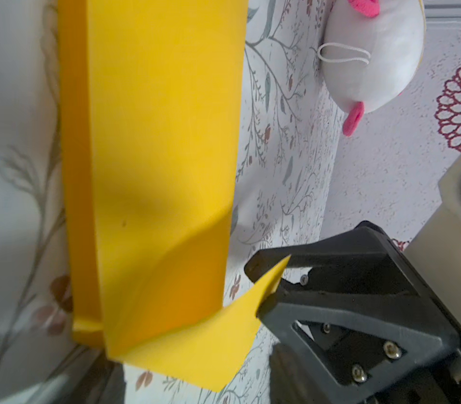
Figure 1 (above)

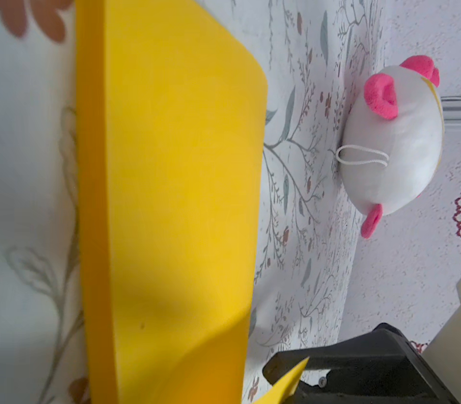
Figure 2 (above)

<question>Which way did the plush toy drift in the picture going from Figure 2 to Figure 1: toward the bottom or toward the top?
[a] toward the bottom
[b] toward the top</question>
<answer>b</answer>
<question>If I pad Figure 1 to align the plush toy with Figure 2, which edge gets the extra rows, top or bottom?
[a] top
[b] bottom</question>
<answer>a</answer>
